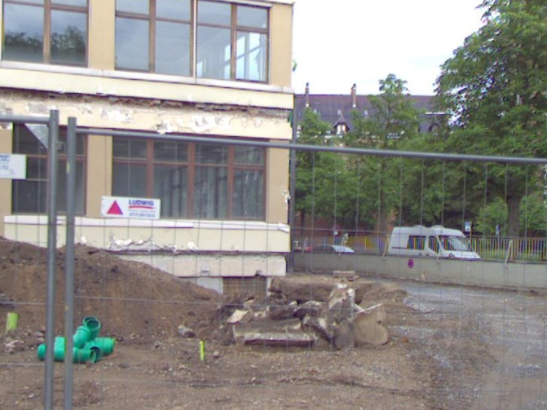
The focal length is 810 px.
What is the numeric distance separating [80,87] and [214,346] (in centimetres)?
1432

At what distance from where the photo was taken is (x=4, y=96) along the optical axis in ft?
74.2

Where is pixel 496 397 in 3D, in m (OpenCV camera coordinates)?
(2.41, 2.02, 8.89)

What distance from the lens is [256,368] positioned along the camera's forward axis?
9375 millimetres

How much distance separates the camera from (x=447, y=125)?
128 ft

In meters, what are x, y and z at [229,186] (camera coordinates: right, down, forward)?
(-1.41, -0.55, 25.54)

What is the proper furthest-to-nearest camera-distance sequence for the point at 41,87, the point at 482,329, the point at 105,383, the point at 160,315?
the point at 41,87, the point at 482,329, the point at 160,315, the point at 105,383

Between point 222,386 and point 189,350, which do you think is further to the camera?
point 189,350

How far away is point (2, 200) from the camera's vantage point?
2242 centimetres

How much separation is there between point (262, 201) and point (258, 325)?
1450cm

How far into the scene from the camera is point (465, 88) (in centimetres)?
3387

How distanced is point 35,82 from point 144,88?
10.6ft

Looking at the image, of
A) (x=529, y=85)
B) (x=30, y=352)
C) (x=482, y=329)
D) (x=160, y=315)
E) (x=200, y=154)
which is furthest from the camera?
(x=529, y=85)

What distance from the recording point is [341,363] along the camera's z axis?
1014cm

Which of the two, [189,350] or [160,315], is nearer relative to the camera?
[189,350]

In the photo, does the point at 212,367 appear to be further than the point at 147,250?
No

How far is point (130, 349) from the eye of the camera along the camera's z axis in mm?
10972

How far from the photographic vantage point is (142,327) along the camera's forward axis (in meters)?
12.7

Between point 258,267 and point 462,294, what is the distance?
21.4ft

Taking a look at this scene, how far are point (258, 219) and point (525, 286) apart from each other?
1007 centimetres

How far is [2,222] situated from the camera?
22.4 meters

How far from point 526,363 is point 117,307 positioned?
6.16 m

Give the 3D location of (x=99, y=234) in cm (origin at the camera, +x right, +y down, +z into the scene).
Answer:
(-515, 83, 2346)
